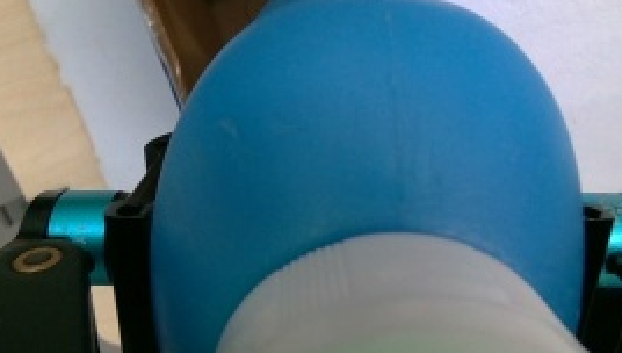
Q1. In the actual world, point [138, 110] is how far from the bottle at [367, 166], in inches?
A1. 13.1 in

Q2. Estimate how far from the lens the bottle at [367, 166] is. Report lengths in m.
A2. 0.076 m

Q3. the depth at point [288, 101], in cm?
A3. 8.0 cm

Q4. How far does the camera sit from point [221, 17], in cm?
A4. 34.4 cm

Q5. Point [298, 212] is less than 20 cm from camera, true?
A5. Yep

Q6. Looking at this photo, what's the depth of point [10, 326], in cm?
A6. 6.6 cm

